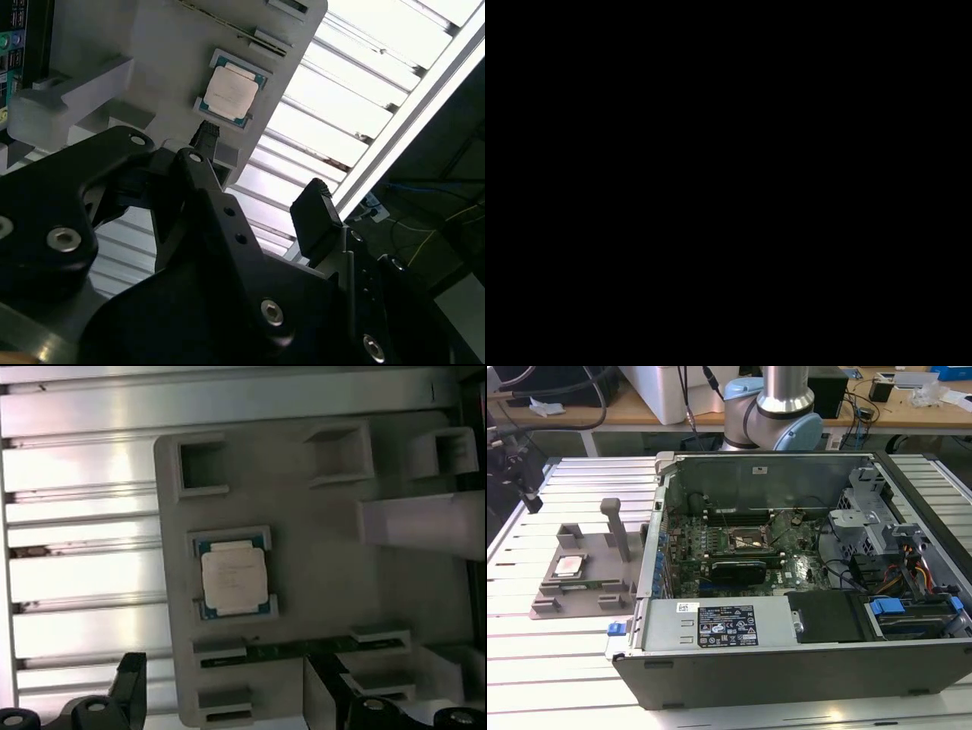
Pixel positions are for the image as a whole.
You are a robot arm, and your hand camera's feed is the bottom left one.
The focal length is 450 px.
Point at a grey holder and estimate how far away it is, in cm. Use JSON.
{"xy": [314, 479], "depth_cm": 30.9}
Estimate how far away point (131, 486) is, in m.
0.324
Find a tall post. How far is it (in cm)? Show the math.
Location: (444, 523)
Opposite edges: (445, 494), (451, 554)
Apparent size = √((451 − 445)² + (554 − 494)²) = 60 px
Physical size ≈ 2.8 cm
Distance = focal length × physical size ÷ apparent size = 450 × 2.8 ÷ 60 = 21.0 cm
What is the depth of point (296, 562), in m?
0.318
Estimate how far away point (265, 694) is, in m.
0.314
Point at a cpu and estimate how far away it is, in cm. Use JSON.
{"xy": [232, 576], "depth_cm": 30.1}
